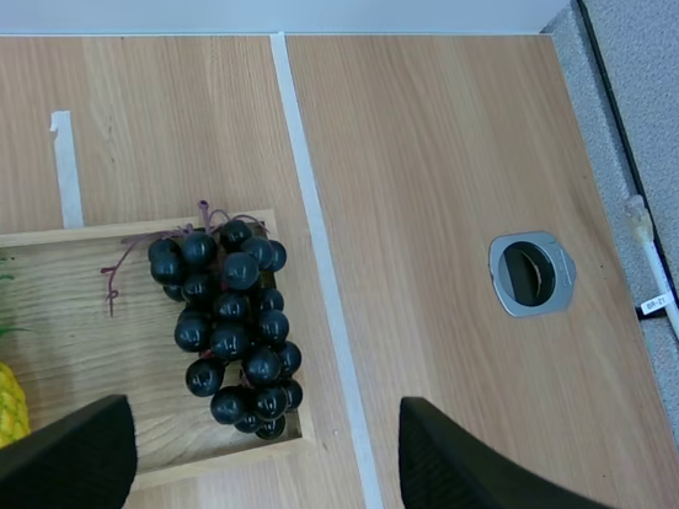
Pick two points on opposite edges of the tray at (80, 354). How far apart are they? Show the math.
Physical span ≈ 15.9 cm
Edges: (115, 225), (178, 478)
Span in pixels = √((178 - 115)² + (478 - 225)²) = 261 px
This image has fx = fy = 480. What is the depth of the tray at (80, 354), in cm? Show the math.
Depth = focal length · physical span / span in pixels = 480 · 15.9 / 261 = 29.2 cm
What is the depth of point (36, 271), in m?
0.295
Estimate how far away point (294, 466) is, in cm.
31.9
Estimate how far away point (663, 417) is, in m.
0.399
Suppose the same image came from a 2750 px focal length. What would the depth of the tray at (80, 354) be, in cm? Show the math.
Depth = focal length · physical span / span in pixels = 2750 · 15.9 / 261 = 167.5 cm
